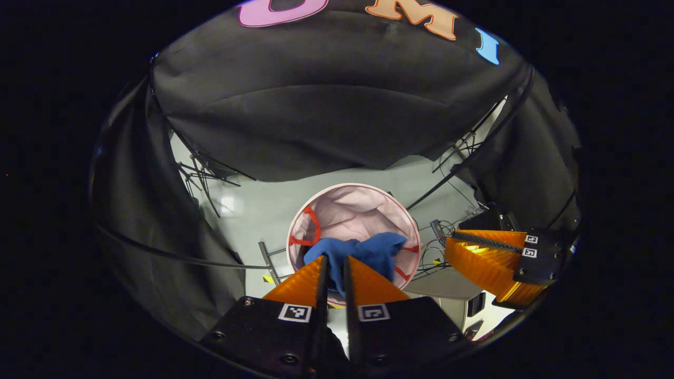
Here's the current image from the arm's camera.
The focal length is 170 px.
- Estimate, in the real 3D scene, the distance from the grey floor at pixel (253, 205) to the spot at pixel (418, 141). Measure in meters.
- Around 0.970 meters, point to point.
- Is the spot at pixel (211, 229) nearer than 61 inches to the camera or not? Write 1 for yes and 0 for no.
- 1
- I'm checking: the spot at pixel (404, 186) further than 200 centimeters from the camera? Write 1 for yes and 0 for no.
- 0
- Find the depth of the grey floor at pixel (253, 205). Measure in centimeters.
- 89.3 centimeters.
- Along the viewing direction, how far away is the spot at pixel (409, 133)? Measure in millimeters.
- Close to 652 millimeters.
